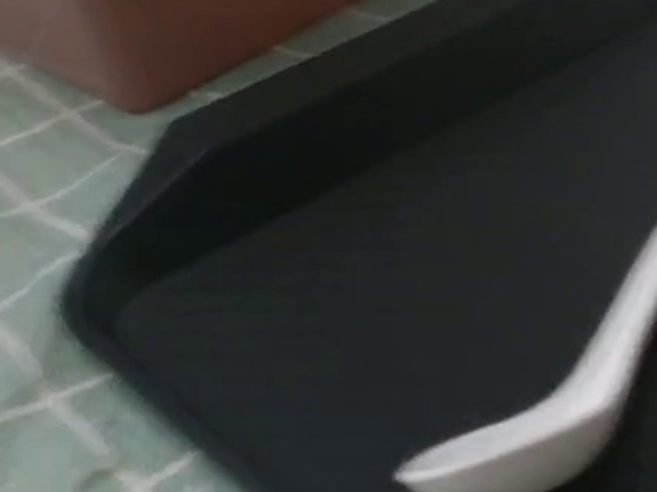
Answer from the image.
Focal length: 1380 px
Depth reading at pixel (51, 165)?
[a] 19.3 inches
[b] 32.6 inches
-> [a] 19.3 inches
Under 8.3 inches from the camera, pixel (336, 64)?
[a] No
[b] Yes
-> [a] No
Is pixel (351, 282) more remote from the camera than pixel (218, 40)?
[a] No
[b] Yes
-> [a] No
